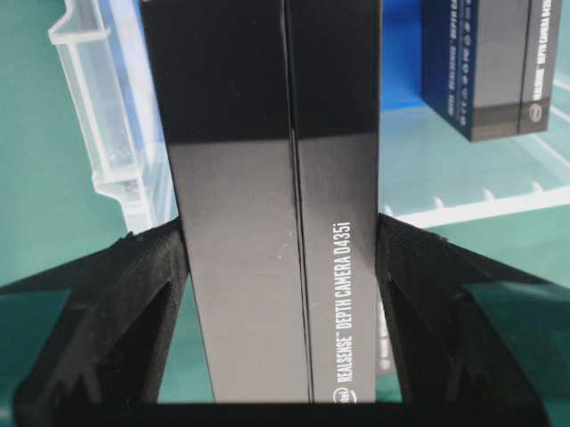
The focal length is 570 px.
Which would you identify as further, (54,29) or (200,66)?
(54,29)

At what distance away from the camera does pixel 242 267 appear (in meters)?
0.151

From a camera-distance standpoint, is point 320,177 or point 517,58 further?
point 517,58

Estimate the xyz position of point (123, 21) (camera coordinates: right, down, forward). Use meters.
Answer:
(-0.080, -0.098, 0.295)

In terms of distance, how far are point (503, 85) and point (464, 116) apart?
0.097 feet

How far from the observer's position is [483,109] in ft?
1.149

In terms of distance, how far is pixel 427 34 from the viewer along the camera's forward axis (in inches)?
15.69

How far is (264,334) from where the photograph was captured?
15.8cm

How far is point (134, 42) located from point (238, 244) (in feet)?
0.699

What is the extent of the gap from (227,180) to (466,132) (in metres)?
0.264

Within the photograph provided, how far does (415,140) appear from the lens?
0.413 metres

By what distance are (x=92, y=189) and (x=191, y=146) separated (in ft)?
1.125

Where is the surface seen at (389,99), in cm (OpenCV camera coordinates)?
(8.6, -8.4, 43.3)

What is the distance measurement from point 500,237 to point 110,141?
40.7cm

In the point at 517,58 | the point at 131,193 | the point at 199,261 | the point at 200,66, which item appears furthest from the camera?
the point at 517,58

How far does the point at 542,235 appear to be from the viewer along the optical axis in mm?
554

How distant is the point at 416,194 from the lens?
350 mm

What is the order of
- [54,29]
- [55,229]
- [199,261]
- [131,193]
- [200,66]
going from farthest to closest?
[55,229] > [131,193] > [54,29] > [199,261] > [200,66]

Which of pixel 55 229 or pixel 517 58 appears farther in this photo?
pixel 55 229

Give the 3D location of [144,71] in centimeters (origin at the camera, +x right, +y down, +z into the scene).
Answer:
(-7.8, -8.2, 33.7)

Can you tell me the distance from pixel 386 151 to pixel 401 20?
9.6cm

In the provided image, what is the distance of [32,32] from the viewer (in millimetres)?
391

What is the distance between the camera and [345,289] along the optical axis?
15.5 centimetres
